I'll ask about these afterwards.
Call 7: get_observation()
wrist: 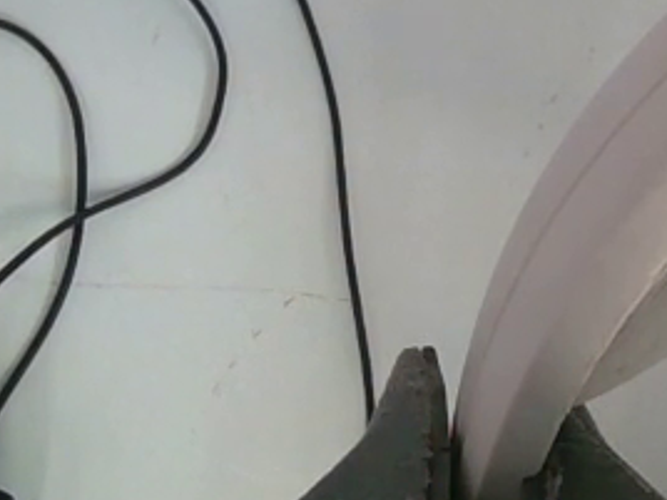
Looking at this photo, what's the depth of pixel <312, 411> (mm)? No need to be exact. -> 452 mm
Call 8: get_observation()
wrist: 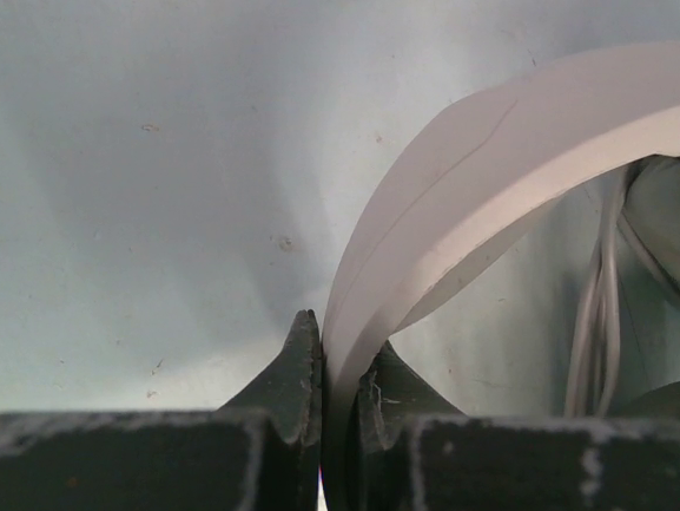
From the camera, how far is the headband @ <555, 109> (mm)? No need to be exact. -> 87 mm
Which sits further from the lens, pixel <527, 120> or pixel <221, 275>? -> pixel <221, 275>
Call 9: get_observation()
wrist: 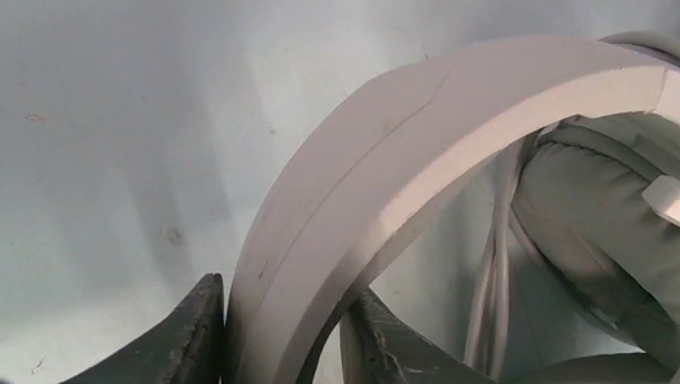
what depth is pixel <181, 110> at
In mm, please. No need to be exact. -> 170 mm
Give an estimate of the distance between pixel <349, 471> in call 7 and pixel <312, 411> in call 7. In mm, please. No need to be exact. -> 355 mm
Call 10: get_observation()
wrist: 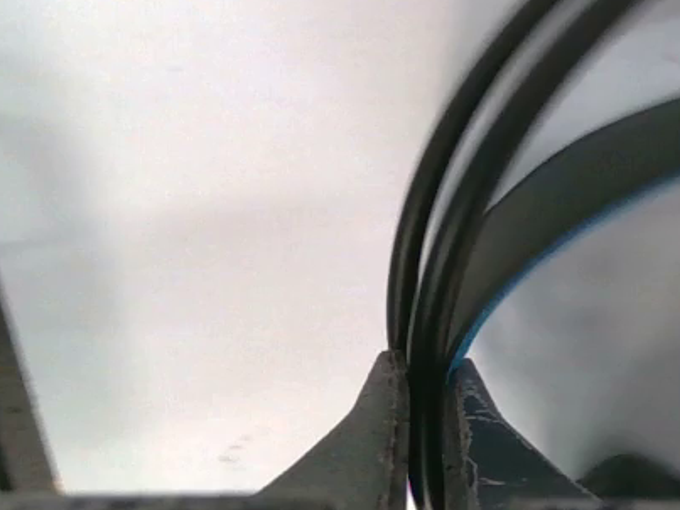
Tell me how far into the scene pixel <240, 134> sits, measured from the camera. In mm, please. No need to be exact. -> 163 mm
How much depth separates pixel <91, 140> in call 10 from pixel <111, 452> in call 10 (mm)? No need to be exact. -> 39 mm
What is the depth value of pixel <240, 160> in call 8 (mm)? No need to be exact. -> 158 mm
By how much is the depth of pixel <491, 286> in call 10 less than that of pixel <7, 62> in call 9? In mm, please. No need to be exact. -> 29 mm
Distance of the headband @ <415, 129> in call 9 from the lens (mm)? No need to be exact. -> 107 mm
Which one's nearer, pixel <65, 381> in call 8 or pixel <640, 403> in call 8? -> pixel <65, 381> in call 8
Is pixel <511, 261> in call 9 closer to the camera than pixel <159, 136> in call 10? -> no
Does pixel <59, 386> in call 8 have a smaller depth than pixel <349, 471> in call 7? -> no
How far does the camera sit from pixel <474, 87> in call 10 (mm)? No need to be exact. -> 158 mm
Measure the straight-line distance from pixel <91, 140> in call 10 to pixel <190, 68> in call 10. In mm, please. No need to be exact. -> 27 mm
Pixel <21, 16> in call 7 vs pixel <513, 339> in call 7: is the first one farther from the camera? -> yes
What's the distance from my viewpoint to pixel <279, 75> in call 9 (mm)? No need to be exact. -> 183 mm
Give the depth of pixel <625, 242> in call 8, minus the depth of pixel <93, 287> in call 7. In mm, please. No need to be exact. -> -259 mm
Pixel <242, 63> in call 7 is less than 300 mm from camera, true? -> no
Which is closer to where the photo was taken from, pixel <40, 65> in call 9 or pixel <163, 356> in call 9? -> pixel <163, 356> in call 9
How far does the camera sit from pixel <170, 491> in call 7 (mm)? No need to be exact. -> 438 mm
